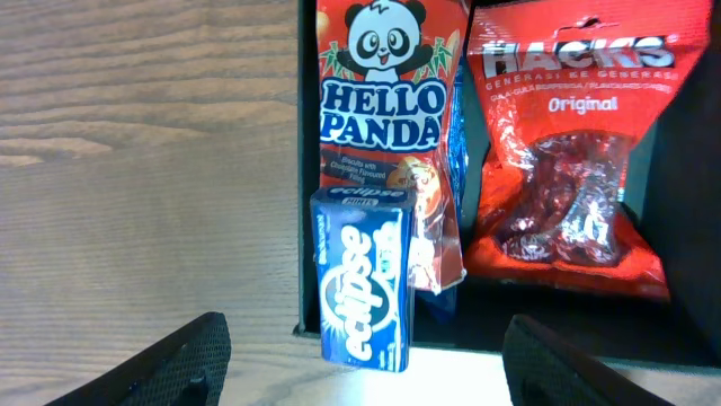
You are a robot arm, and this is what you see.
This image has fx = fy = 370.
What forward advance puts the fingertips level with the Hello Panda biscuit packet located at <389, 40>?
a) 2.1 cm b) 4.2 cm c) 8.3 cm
c
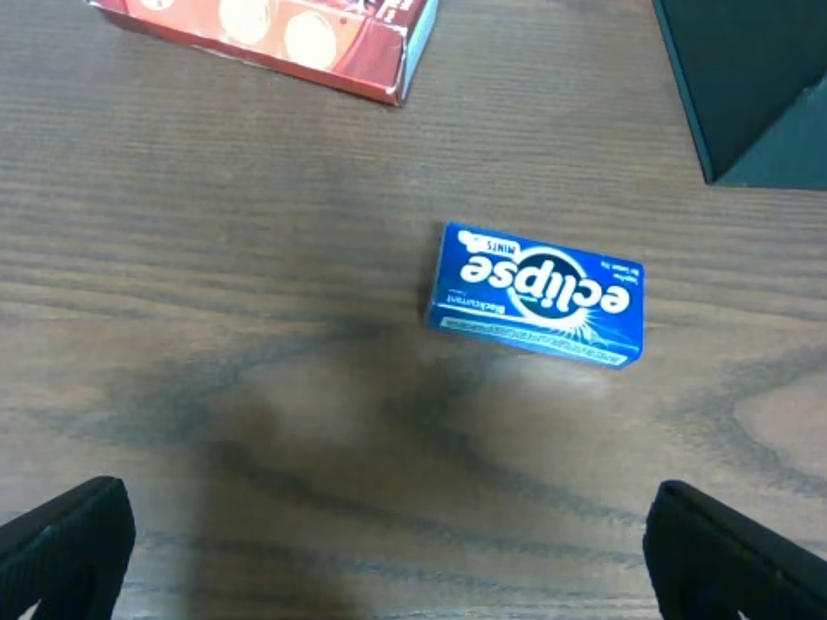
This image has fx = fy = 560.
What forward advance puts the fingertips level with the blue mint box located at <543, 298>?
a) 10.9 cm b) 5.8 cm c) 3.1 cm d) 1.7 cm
a
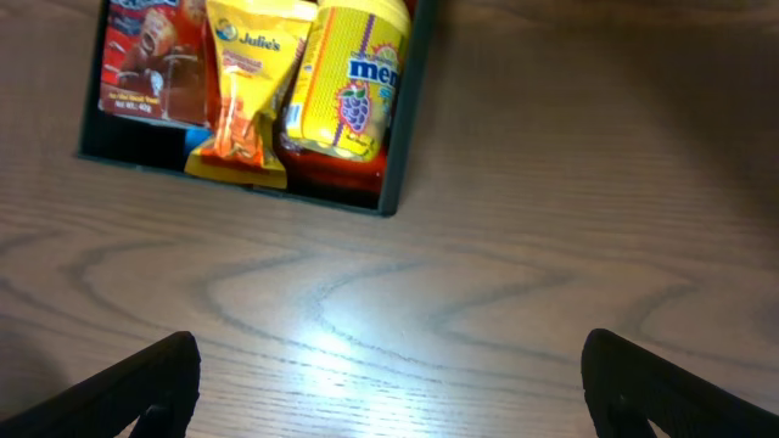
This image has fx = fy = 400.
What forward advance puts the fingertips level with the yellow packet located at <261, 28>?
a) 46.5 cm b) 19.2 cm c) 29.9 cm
b
